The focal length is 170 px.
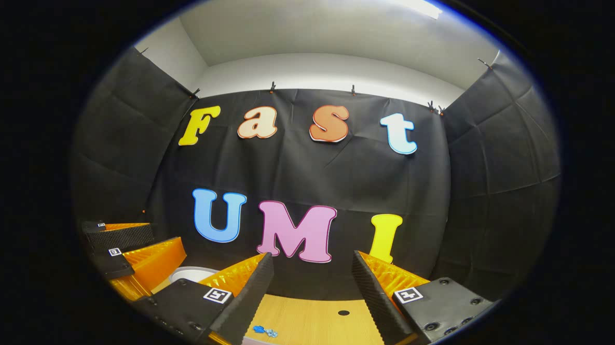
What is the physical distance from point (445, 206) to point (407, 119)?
782 millimetres

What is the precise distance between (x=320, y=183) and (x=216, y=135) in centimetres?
84.2

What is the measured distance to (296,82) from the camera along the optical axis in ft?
4.539

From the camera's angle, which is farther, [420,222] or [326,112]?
[326,112]

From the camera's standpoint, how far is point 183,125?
1096 mm

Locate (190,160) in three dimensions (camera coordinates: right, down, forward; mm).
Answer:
(-856, -111, 997)

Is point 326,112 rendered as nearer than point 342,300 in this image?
No

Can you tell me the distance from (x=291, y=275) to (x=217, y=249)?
0.490 metres

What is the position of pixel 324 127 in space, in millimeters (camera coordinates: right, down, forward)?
(105, -333, 1030)

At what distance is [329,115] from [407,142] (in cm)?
57.1

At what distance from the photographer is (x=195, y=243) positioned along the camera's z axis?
82.3 centimetres

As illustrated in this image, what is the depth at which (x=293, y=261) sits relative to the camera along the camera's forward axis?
0.809 meters

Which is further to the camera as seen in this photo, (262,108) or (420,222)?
(262,108)

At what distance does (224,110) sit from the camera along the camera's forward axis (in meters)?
1.129

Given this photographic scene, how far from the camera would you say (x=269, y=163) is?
95.4cm

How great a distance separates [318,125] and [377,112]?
0.487m

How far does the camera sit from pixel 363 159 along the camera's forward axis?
36.83 inches

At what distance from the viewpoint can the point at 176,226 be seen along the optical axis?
851 millimetres

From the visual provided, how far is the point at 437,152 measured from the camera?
91.0cm

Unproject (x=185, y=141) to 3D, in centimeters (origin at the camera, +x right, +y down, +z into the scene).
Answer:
(-97.6, -30.1, 104.4)

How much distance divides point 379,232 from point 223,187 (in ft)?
3.160
